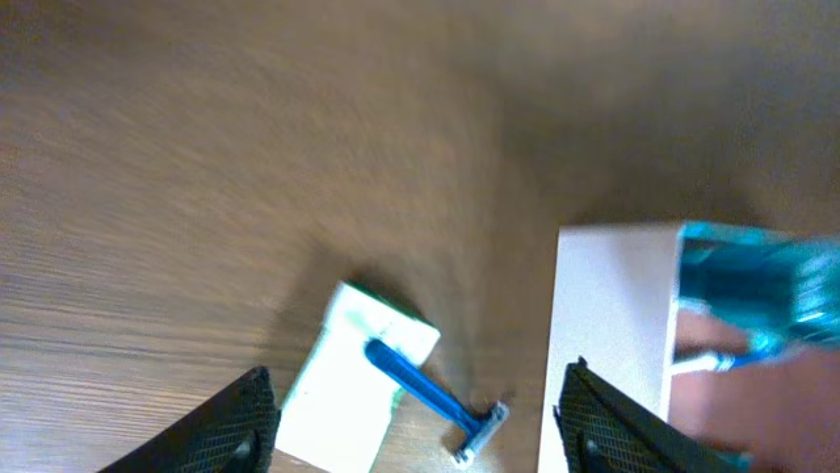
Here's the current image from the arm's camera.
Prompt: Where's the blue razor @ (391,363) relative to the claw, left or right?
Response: left

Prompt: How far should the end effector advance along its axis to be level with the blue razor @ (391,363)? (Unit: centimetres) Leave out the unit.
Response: 8.3

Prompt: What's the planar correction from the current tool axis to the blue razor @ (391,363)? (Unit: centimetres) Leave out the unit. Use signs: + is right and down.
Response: [-1.3, 6.9]

